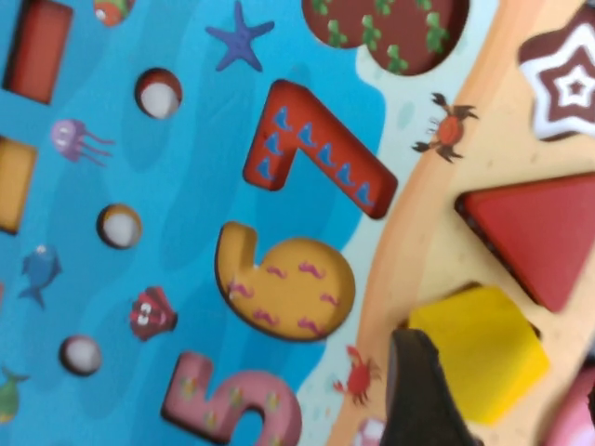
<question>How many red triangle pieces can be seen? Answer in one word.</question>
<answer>One</answer>
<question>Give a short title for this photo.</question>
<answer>Sea-themed number and shape puzzle</answer>
<question>For this image, determine the depth of the yellow pentagon at column 479, row 351. Report lengths in centimeters.</question>
<answer>13.0 centimetres</answer>
<question>Tell me how far it is between the red triangle at column 539, row 233 and the yellow pentagon at column 479, row 351. Report lengths in centimeters.</question>
<answer>3.2 centimetres</answer>
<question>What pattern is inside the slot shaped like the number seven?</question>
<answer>It has small blue shapes scattered over a red background.</answer>
